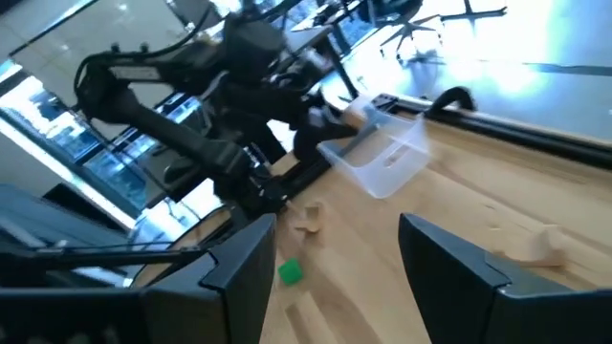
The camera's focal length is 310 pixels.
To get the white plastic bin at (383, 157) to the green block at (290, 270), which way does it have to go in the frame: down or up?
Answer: down
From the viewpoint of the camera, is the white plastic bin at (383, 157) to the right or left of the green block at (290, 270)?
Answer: right
